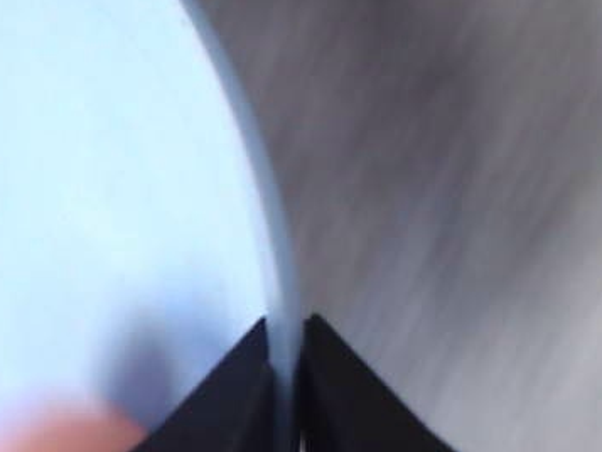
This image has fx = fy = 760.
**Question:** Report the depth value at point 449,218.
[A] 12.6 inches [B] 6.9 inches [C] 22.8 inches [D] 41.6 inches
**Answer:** B

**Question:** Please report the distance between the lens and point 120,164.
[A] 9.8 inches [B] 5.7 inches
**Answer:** B

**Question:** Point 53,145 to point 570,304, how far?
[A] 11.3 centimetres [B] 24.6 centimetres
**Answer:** A

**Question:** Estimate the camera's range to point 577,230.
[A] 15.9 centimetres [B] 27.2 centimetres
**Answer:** A

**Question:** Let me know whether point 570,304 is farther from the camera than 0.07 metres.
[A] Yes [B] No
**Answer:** A

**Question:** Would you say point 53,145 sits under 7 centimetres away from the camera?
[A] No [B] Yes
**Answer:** A

